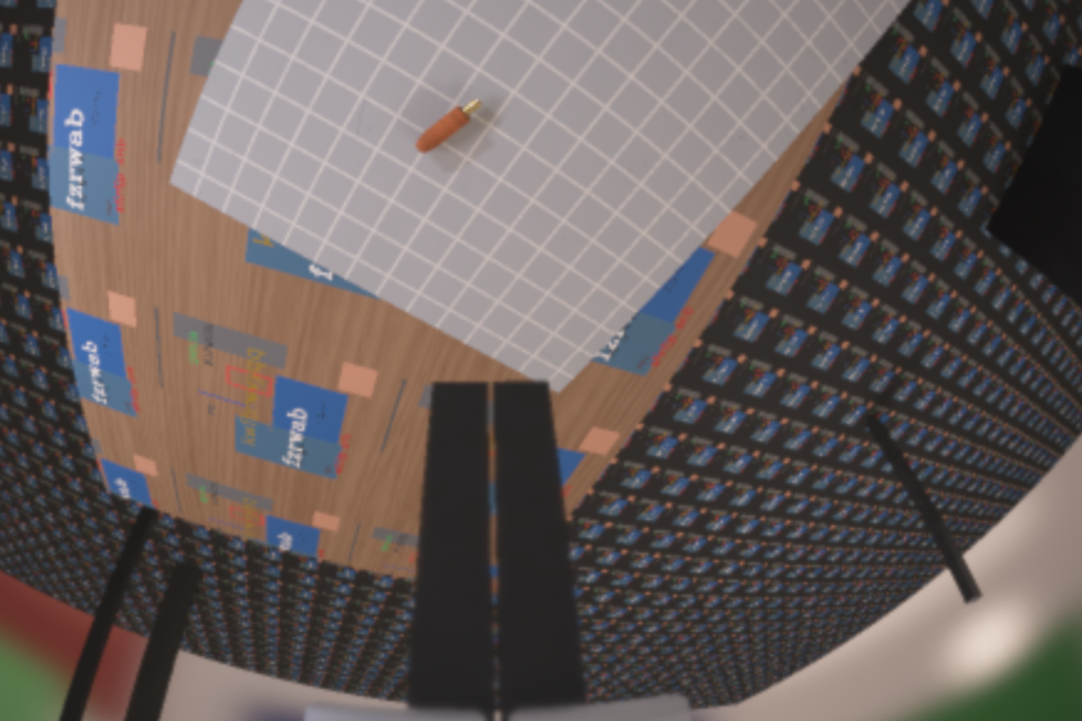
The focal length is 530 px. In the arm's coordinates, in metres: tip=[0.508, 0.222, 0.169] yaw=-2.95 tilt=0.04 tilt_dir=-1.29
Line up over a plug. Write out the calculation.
Plug: at (446, 127)
Spot straight below the gripper: (488, 131)
Gap right in the picture: about -0.023 m
Gap up in the picture: about 0.006 m
Picture right, in the arm's axes = (cos(yaw), sin(yaw)) = (cos(-2.95), sin(-2.95)) = (-0.982, -0.190)
Picture up, in the arm's axes = (-sin(yaw), cos(yaw)) = (0.190, -0.982)
Move = gap right * picture right + gap up * picture up = -0.023 * (-0.982, -0.190) + 0.006 * (0.190, -0.982) = (0.024, -0.002) m
New position = tip + move = (0.508, 0.222) + (0.024, -0.002) = (0.532, 0.220) m
Length of the move = sqrt(0.024^2 + (-0.002)^2) = 0.024 m
Lined up before the move (within 0.02 m)? 0.024 >= 0.02, so no
